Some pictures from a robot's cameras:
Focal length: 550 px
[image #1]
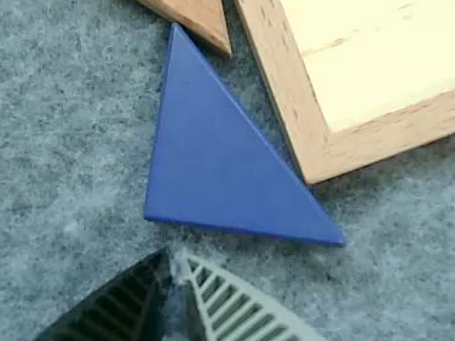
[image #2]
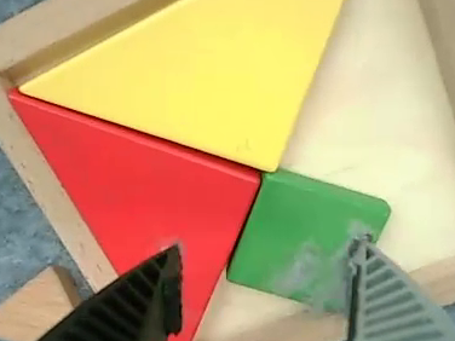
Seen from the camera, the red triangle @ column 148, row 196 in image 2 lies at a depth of 0.146 m.
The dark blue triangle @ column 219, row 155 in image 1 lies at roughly 0.126 m from the camera.
